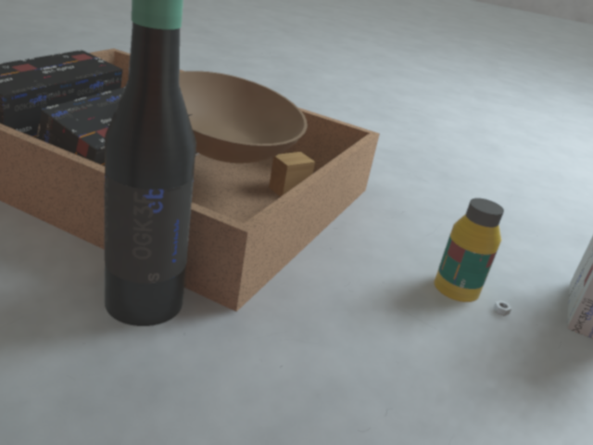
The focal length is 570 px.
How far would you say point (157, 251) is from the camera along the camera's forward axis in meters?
0.398

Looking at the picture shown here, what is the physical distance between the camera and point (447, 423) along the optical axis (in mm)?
393

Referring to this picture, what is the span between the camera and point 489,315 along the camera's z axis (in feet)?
1.686

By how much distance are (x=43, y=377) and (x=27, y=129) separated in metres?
0.300

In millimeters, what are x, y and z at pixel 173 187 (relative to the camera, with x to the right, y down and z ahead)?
(-82, -23, 379)

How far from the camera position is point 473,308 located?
1.706 feet

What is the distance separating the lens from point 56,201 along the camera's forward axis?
0.509 meters

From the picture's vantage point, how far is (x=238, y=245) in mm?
432

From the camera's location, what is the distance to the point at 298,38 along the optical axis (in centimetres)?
142.8

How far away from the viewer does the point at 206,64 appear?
42.57 inches

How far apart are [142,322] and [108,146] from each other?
0.446ft

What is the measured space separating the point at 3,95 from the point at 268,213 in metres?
0.284

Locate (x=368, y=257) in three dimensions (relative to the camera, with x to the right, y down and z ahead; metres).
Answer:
(0.071, 0.034, 0.567)

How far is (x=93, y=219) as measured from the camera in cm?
49.6

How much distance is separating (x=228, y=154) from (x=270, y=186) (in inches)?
4.85

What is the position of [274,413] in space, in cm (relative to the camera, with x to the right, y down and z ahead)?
(-1.4, 12.6, 37.5)
